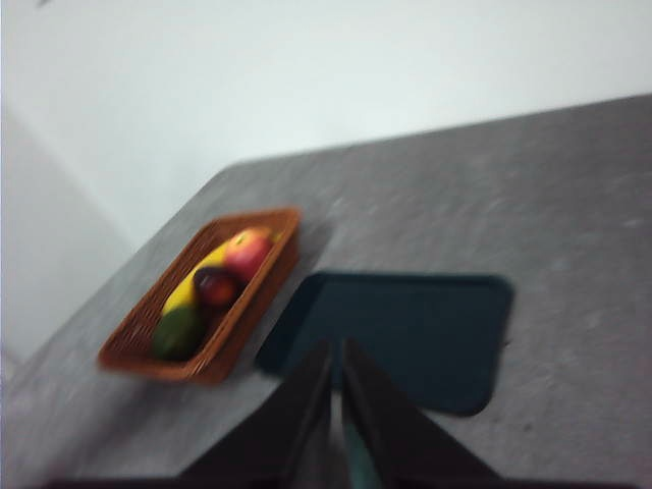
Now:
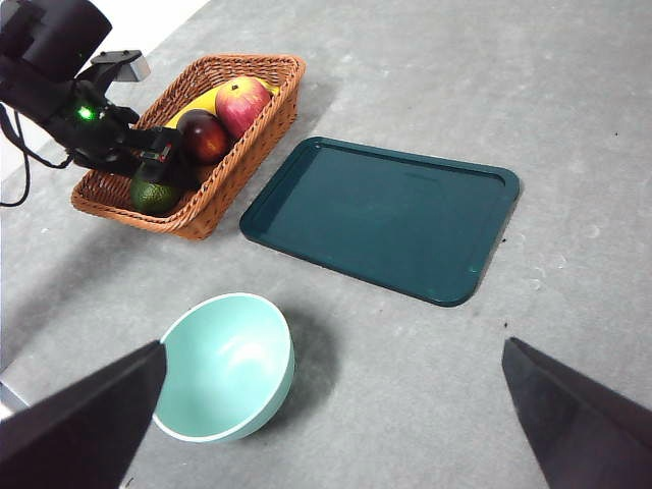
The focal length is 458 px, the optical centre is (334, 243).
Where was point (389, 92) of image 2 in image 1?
[379, 224]
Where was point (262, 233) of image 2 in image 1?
[278, 367]
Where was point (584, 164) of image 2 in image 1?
[565, 261]
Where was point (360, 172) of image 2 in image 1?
[363, 297]
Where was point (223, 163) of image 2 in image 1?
[236, 307]
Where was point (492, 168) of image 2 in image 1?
[484, 276]
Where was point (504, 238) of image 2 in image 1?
[509, 340]
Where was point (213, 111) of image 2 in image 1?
[222, 264]
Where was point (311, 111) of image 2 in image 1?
[311, 250]
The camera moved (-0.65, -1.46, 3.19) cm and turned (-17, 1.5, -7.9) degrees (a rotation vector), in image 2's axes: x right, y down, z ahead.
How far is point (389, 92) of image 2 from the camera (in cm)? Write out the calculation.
Same point in image 1: (379, 224)
Lens distortion: small
Corrected for the turn = (379, 224) rotated by (17, -1.5, 7.9) degrees = (381, 89)
Disparity in x = 381 - 389 = -8 px, too small to triangulate
Depth ≈ 59.1 cm
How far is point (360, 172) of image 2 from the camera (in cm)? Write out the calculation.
Same point in image 1: (363, 297)
Lens distortion: small
Corrected for the turn = (363, 297) rotated by (17, -1.5, 7.9) degrees = (353, 163)
Disparity in y = 163 - 172 = -9 px, too small to triangulate
Depth ≈ 51.3 cm
